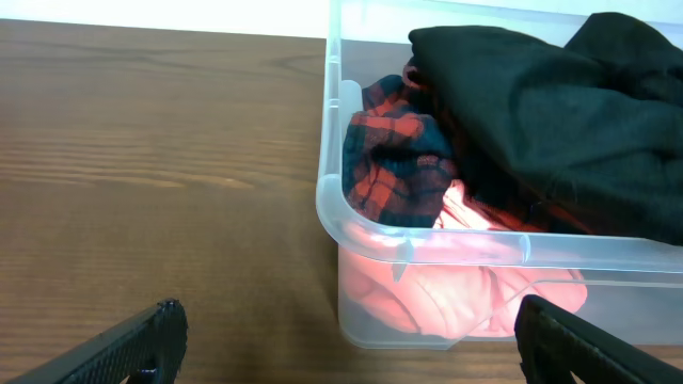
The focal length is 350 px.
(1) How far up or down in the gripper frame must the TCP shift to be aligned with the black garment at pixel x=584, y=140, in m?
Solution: Move the gripper 0.026 metres up.
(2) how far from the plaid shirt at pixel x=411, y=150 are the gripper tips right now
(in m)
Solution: Looks like 0.131 metres.
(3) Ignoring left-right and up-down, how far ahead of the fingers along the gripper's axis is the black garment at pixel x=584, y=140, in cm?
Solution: I'd say 7.8 centimetres.
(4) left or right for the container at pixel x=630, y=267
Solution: Should be right.
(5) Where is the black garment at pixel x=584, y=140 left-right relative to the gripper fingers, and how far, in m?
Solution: About 0.108 metres to the right.
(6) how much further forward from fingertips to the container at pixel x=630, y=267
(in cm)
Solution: 2.9 centimetres along the approach axis.
